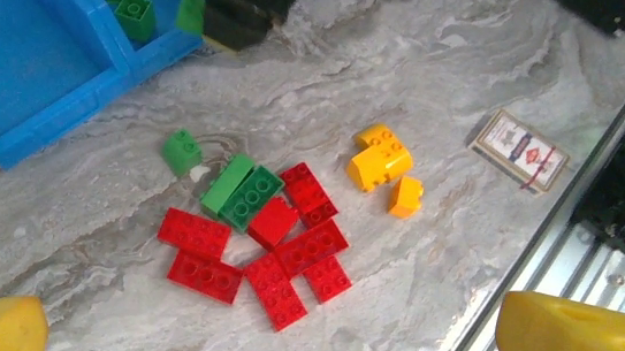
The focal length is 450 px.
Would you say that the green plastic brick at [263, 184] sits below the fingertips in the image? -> no
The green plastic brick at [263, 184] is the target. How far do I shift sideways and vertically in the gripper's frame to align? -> 0.2 in to the left; 6.0 in down
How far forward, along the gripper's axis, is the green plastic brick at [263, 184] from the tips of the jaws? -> 12.7 in
